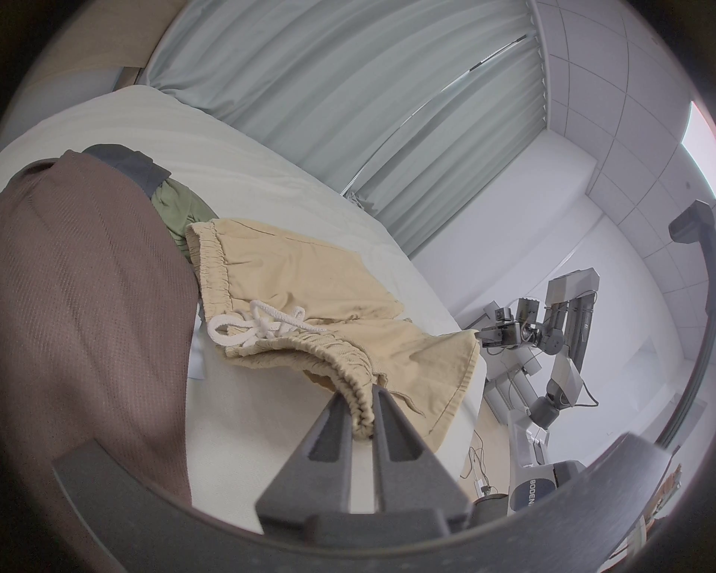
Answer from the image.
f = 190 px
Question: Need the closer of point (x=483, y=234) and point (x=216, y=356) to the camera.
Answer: Point (x=216, y=356)

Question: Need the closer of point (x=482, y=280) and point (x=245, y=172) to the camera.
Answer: Point (x=245, y=172)

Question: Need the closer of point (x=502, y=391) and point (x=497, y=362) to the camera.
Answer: Point (x=502, y=391)

